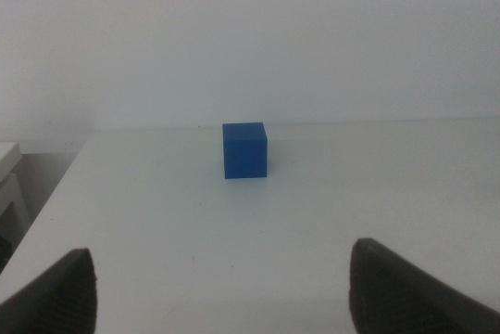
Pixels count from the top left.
<question>Ignore everything else; how wide is the blue cube @ (x=244, y=134), in m? A rough figure will do.</question>
<answer>0.05 metres, roughly.</answer>
<question>What's the depth to the blue cube @ (x=244, y=134), in m? A rough figure will do.</question>
<answer>Somewhere near 0.49 metres.</answer>
